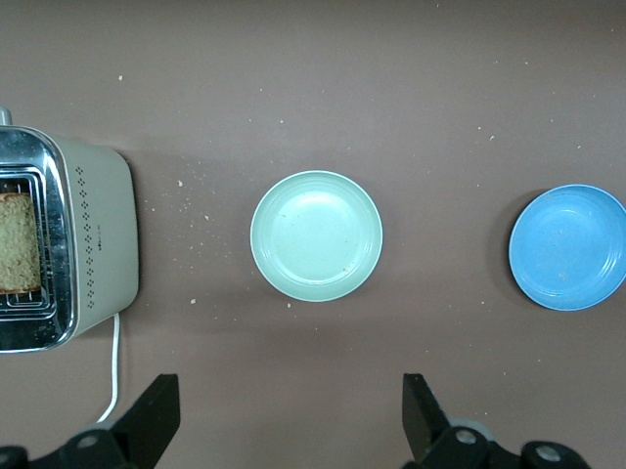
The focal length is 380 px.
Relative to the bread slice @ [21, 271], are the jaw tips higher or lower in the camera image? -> In the camera image, the jaw tips appear lower than the bread slice @ [21, 271].
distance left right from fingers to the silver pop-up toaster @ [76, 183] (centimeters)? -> Something like 26.0 centimeters to the left.
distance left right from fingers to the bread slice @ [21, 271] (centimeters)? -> Something like 30.6 centimeters to the left.
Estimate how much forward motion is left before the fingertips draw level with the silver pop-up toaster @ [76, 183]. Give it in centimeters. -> Close to 26.8 centimeters.
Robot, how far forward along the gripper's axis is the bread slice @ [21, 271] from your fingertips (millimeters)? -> About 238 millimeters, forward only.
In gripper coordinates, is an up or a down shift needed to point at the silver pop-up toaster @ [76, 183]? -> It's up.
